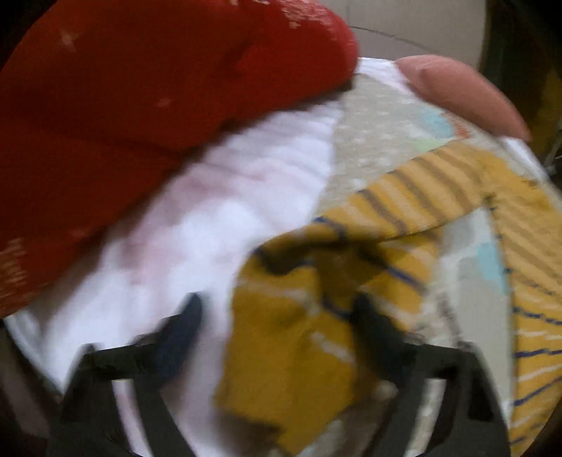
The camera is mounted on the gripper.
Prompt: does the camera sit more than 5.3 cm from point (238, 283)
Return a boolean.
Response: True

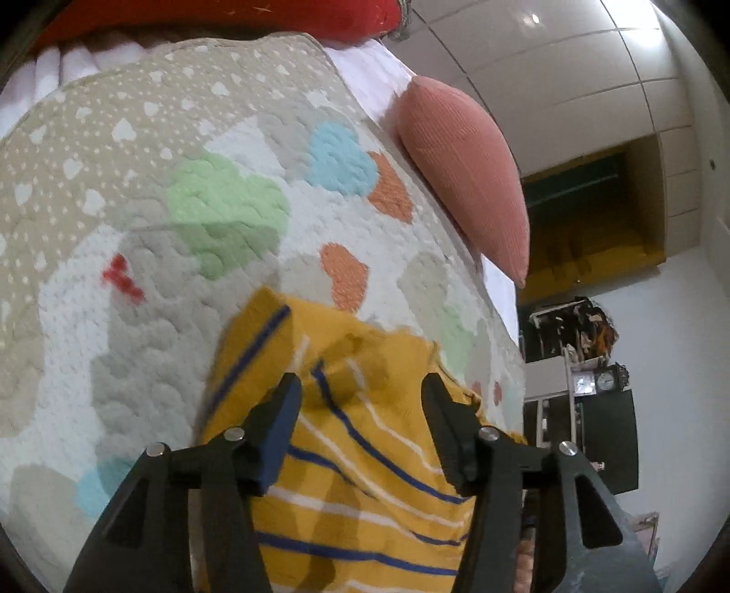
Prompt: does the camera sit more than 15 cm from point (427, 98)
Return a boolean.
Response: True

